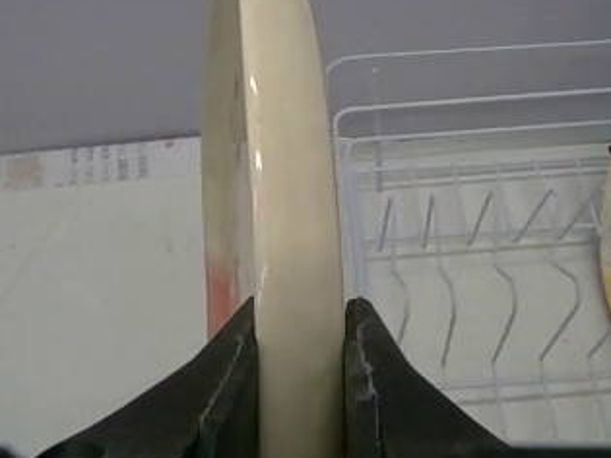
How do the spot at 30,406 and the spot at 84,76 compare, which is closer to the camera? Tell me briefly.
The spot at 30,406.
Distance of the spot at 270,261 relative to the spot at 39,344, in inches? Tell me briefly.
It comes to 17.5 inches.
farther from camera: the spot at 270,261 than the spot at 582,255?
nope
